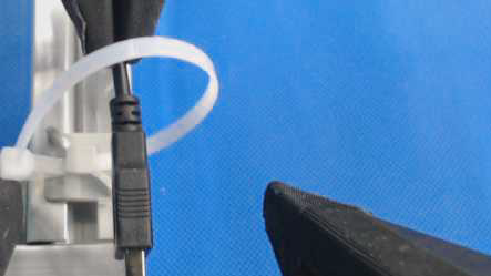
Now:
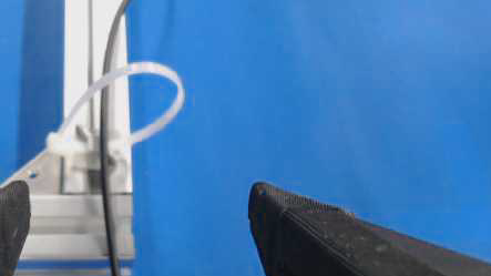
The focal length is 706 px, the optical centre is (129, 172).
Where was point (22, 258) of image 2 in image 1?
out of view
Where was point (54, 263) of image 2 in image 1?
out of view
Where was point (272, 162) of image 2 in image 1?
[349, 162]
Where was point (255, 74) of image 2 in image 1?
[320, 27]
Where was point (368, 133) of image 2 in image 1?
[489, 112]
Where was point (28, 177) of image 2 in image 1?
out of view
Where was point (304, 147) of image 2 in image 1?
[396, 138]
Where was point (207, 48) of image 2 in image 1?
out of view
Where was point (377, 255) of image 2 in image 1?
on the gripper
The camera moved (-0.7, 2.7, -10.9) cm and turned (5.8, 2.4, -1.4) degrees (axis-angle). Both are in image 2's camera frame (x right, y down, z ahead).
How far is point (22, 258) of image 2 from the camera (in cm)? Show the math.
Same point in image 1: out of view, so can't triangulate
Estimated depth ≈ 27.1 cm
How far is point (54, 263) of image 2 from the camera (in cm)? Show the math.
Same point in image 1: out of view, so can't triangulate
Estimated depth ≈ 27.6 cm
